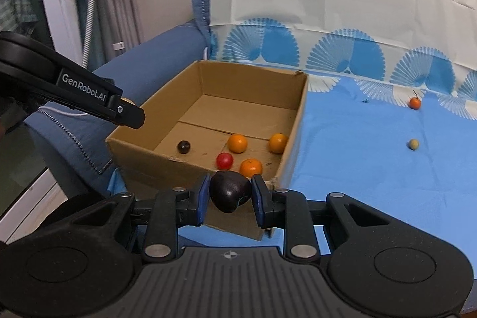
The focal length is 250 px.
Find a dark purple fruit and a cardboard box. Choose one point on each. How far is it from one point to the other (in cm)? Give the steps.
Dark purple fruit: at (231, 188), depth ~ 12.6 cm
Cardboard box: at (212, 100), depth ~ 64.3 cm
Gap in the image plane ~ 10.2 cm
Depth gap = 64.3 - 12.6 = 51.7 cm
Distance = sqrt(gap in the image plane**2 + depth gap**2) = sqrt(10.2**2 + 51.7**2) = 52.7 cm
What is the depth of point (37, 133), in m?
0.36
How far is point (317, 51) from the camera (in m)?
0.75
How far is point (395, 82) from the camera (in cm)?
69.8
